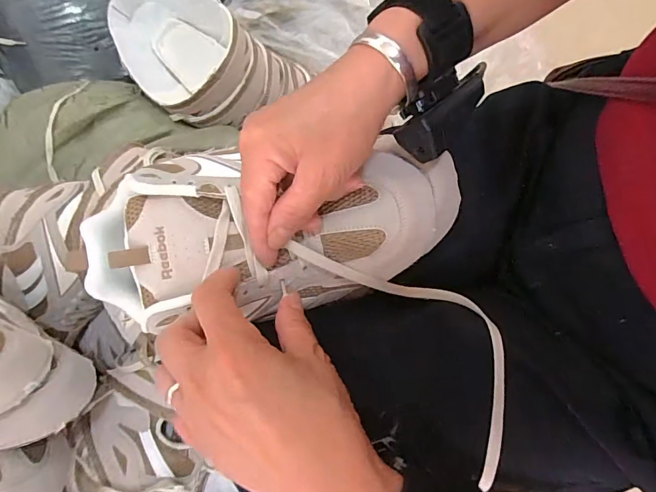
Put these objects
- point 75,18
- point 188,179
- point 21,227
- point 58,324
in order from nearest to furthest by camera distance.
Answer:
1. point 188,179
2. point 21,227
3. point 58,324
4. point 75,18

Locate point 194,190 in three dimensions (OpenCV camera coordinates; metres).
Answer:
(-0.088, -0.037, 0.279)

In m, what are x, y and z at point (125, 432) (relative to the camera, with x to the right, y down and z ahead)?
(-0.191, 0.176, 0.402)

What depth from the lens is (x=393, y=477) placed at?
180mm

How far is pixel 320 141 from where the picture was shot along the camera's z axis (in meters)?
0.23

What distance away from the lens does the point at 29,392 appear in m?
0.33

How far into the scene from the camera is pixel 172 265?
0.27m

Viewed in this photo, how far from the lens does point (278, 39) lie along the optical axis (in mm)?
755

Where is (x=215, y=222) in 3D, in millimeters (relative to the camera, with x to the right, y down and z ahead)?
(-75, -16, 282)

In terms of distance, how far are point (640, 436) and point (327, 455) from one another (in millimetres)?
214

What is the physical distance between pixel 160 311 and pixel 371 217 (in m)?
0.15

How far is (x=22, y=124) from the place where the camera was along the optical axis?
59.5cm

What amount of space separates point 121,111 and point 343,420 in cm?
56.2

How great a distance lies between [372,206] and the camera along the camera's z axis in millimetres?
274

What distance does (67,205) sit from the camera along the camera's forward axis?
17.40 inches

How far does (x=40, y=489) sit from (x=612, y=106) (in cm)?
50.0

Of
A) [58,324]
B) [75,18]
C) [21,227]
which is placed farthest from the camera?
[75,18]

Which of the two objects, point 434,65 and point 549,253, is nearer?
point 434,65

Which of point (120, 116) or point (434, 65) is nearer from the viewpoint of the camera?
point (434, 65)

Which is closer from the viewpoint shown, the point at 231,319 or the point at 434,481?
the point at 231,319

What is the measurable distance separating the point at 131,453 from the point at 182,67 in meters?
0.52

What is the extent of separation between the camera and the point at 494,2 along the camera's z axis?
0.796ft

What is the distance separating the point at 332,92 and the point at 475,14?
0.345 feet
